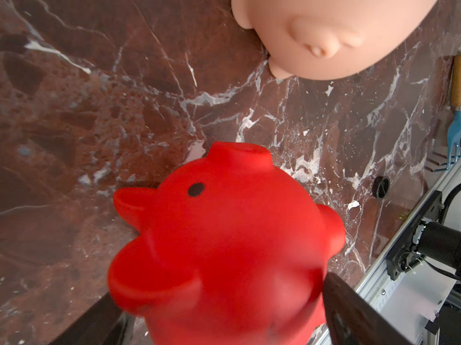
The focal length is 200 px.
Sorting the red piggy bank at [219, 272] and the peach-tan plastic piggy bank at [327, 31] by pixel row counted from the top, largest first, which ends up first in the list: the red piggy bank at [219, 272] or the peach-tan plastic piggy bank at [327, 31]?
=> the red piggy bank
Printed on a clear overhead transparency and flipped over, which side of the peach-tan plastic piggy bank at [327, 31] would the red piggy bank at [219, 272] show up on, left or right?
=> right
If the image were rotated 180 degrees, which side of the peach-tan plastic piggy bank at [327, 31] would the red piggy bank at [219, 272] be on, right or left?
=> right
